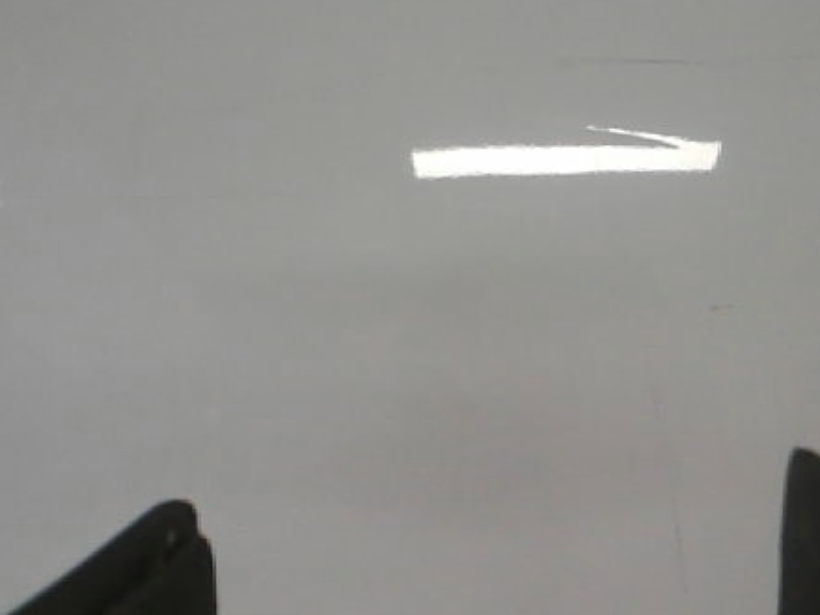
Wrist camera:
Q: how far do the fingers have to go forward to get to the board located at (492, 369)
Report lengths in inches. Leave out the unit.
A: 9.6
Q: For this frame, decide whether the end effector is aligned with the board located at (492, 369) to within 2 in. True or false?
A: False.
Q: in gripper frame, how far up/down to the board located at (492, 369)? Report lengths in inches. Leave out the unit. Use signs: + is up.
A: -3.3
